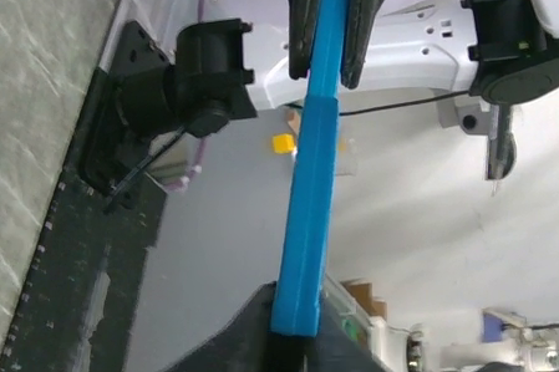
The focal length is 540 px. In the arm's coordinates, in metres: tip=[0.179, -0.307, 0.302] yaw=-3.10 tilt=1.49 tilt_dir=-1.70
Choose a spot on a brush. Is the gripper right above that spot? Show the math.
Brush: pixel (295, 301)
Spot straight below the gripper: left of the picture
Gap right in the picture: about -0.036 m, after correcting for the viewing angle (in raw pixels, the point is right of the landing spot)
Gap up in the picture: about -0.018 m
Picture right, in the arm's axes = (cos(yaw), sin(yaw)) = (cos(-3.10), sin(-3.10)) = (-0.999, -0.042)
Picture up, in the arm's axes = (-sin(yaw), cos(yaw)) = (0.042, -0.999)
Move = gap right * picture right + gap up * picture up = -0.036 * (-0.999, -0.042) + (-0.018) * (0.042, -0.999) = (0.035, 0.019) m
New position = tip + move = (0.179, -0.307) + (0.035, 0.019) = (0.214, -0.288) m
Length of the move = sqrt(0.035^2 + 0.019^2) = 0.040 m
Lined up (within 0.02 m)? 0.040 >= 0.02, so no
